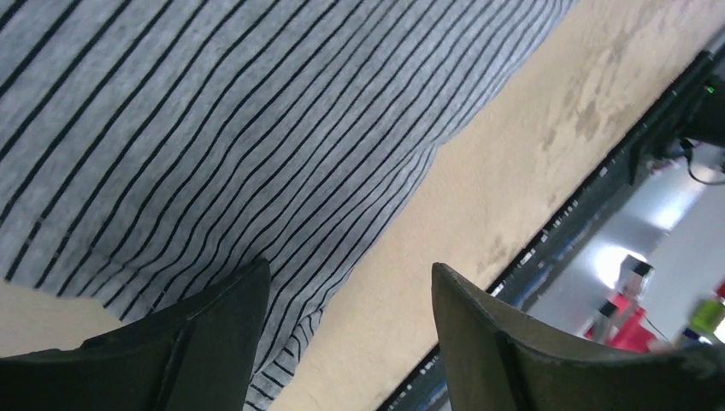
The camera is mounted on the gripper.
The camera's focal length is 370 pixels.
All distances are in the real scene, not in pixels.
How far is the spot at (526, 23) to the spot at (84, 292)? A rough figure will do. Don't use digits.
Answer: twenty centimetres
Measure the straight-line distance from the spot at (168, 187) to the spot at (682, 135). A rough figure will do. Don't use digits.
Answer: fifty centimetres
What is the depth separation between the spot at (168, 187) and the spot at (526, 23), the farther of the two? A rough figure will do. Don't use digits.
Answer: five centimetres
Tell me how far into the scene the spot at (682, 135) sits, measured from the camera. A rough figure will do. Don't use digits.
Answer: forty centimetres
